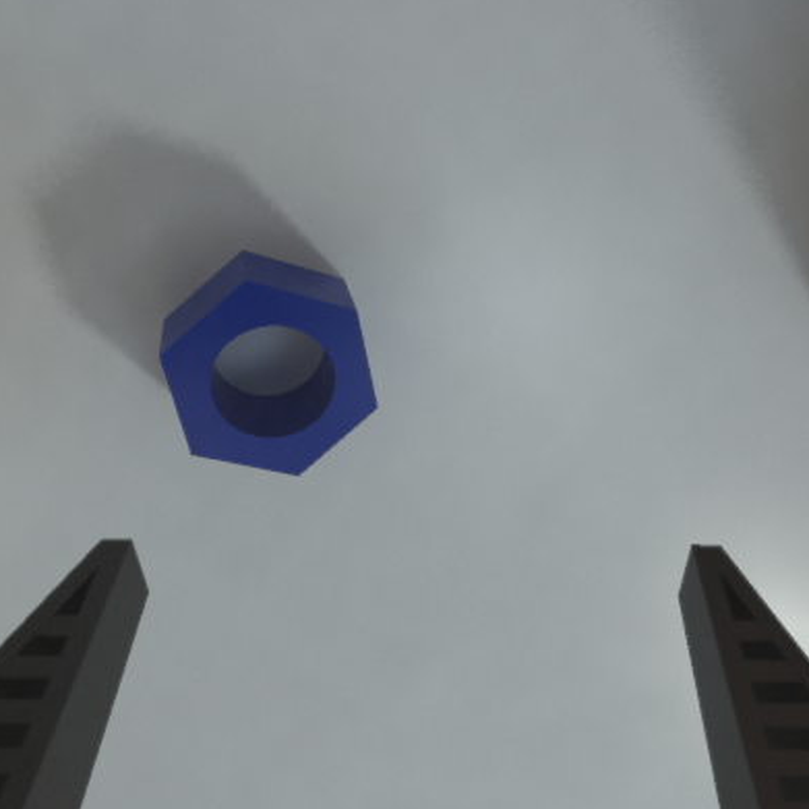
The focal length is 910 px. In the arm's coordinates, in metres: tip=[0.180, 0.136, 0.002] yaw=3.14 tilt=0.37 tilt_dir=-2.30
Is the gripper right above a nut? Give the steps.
Nut: at (267, 418)
Spot straight below the gripper: (361, 408)
Gap right in the picture ≈ -0.019 m
Gap up in the picture ≈ -0.005 m
Picture right, in the arm's axes = (cos(yaw), sin(yaw)) = (cos(3.14), sin(3.14)) = (-1.000, 0.002)
Picture up, in the arm's axes = (-sin(yaw), cos(yaw)) = (-0.002, -1.000)
Move = gap right × picture right + gap up × picture up = -0.019 × (-1.000, 0.002) + (-0.005) × (-0.002, -1.000) = (0.019, 0.005) m
Goal = tip + move = (0.180, 0.136) + (0.019, 0.005) = (0.199, 0.141) m
Length of the move = √(0.019² + 0.005²) = 0.01965 m
Lined up (within 0.02 m)? 0.01965 < 0.02, so yes
